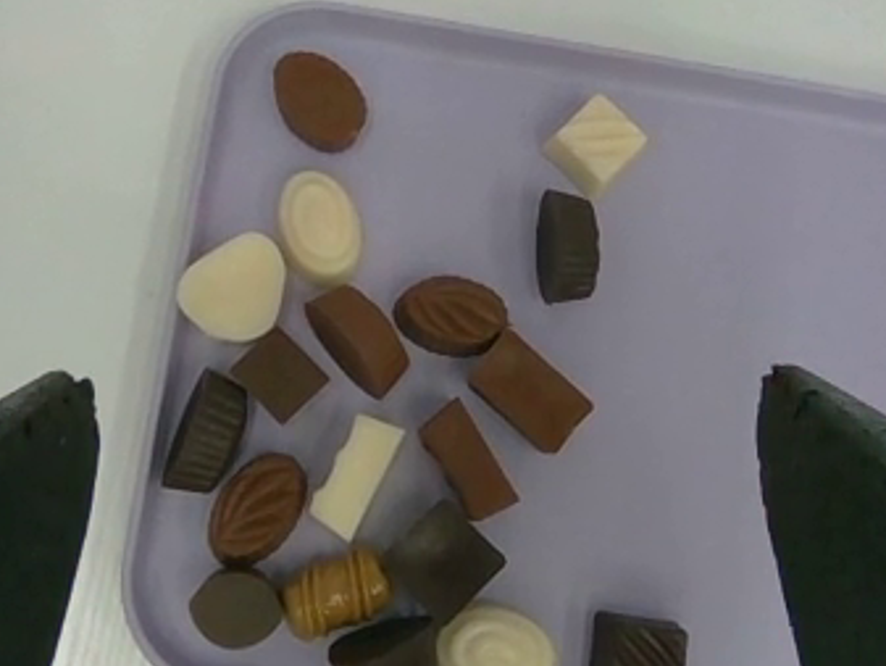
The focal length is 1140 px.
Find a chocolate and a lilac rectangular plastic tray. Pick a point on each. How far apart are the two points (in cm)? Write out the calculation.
Chocolate: at (532, 396), depth ≈ 34.7 cm
Lilac rectangular plastic tray: at (842, 232), depth ≈ 39.4 cm
Offset across the image ≈ 12.2 cm
Depth offset = 39.4 − 34.7 = 4.7 cm
Total distance = √(offset across the image² + depth offset²) = √(12.2² + 4.7²) = 13.1 cm
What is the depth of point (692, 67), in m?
0.396
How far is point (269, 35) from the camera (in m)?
0.385
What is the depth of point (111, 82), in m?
0.377
